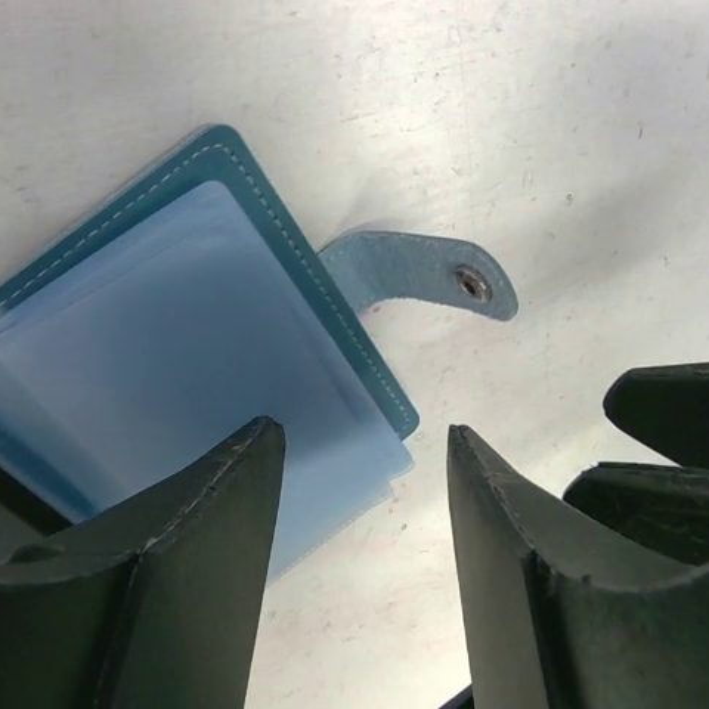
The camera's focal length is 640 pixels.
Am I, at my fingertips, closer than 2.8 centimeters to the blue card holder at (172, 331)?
nope

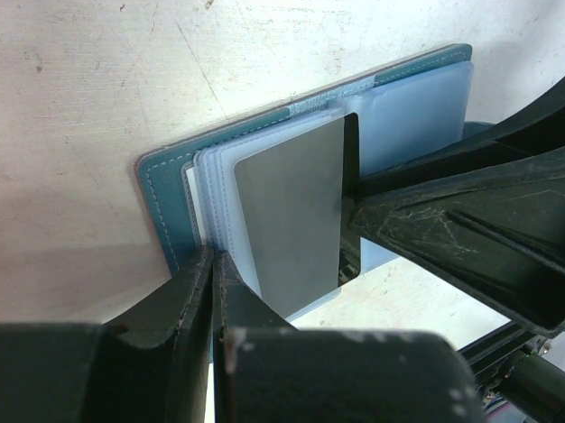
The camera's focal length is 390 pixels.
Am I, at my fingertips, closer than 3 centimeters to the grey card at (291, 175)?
nope

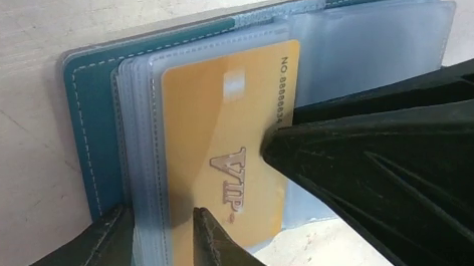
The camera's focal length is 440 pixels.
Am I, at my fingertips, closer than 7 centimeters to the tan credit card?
yep

